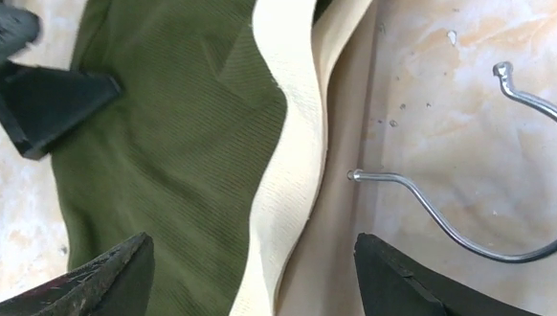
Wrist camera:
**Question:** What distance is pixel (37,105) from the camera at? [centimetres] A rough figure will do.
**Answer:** Roughly 27 cm.

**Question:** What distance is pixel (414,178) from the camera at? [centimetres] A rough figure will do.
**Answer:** Roughly 17 cm.

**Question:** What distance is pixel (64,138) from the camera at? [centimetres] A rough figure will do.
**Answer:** Roughly 28 cm.

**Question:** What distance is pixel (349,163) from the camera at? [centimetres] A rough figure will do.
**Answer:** Roughly 17 cm.

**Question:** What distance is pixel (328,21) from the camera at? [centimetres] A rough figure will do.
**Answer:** Roughly 15 cm.

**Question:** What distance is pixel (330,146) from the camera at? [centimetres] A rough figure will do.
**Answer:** Roughly 17 cm.

